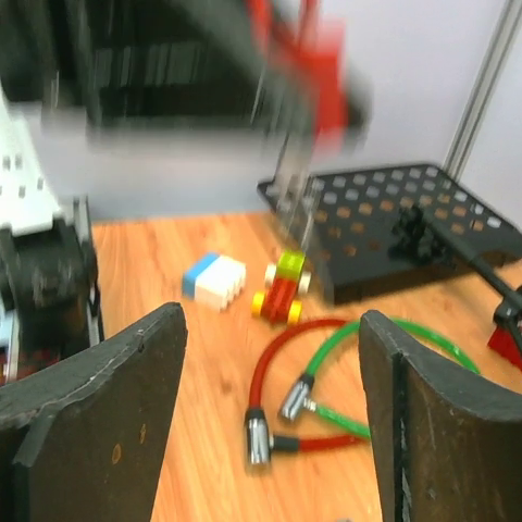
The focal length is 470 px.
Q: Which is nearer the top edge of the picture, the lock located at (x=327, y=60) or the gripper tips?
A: The lock located at (x=327, y=60)
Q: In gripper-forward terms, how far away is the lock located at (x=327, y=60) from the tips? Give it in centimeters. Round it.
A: Approx. 5 cm
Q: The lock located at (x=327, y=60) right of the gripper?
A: Yes
